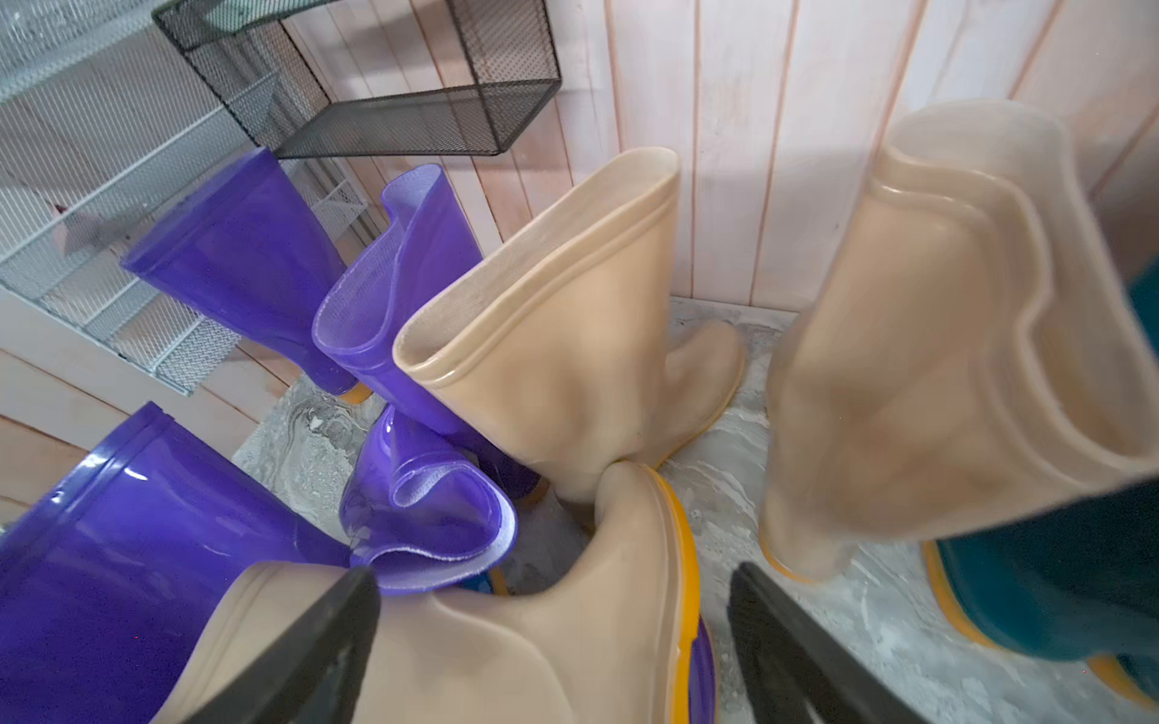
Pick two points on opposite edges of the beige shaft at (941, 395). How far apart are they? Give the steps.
Actual span ≈ 13.5 cm
Opposite edges: (874, 171), (981, 527)
Span in the image = √((981 - 874)² + (527 - 171)²) = 372 px
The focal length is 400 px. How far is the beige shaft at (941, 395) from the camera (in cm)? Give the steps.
Distance from the camera = focal length × actual span / span in the image = 400 × 13.5 / 372 = 14.5 cm
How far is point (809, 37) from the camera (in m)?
0.310
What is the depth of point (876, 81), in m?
0.308
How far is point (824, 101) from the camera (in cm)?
33.2
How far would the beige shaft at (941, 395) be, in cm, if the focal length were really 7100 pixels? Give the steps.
Distance from the camera = focal length × actual span / span in the image = 7100 × 13.5 / 372 = 257.7 cm
